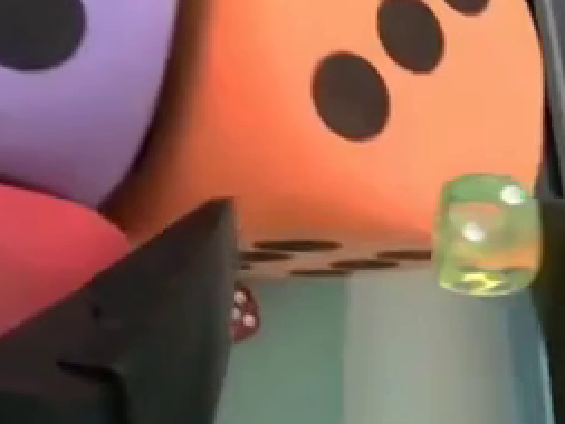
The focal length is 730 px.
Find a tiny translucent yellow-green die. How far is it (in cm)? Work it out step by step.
Location: (490, 242)
Edge pixels: (487, 175), (487, 295)
Size in the image = 295 - 175 = 120 px
Physical size ≈ 1.7 cm
Depth = focal length * physical size / size in the image = 730 * 1.7 / 120 = 10.3 cm
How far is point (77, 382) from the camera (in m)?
0.057
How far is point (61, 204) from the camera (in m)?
0.090
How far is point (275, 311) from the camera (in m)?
0.192
